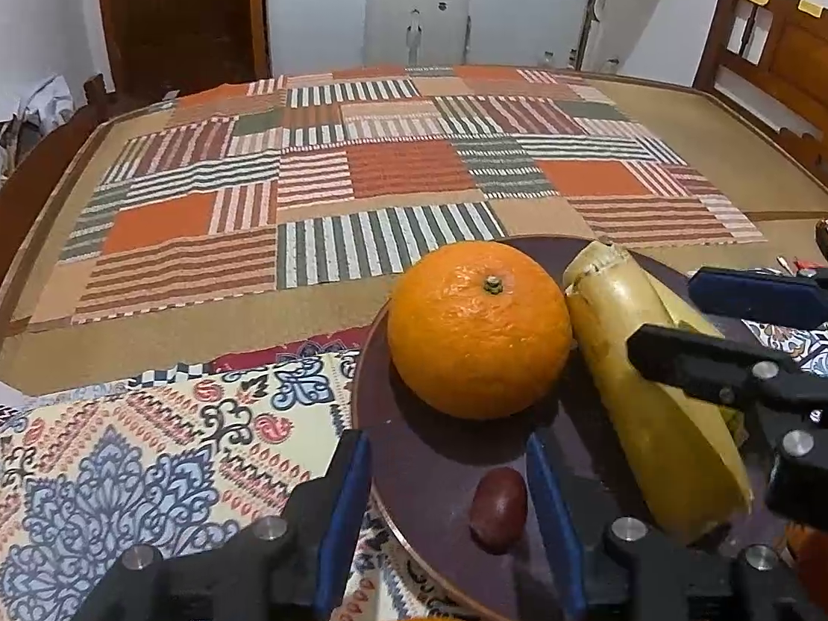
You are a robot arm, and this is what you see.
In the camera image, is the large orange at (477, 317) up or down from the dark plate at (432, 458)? up
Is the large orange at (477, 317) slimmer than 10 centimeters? yes
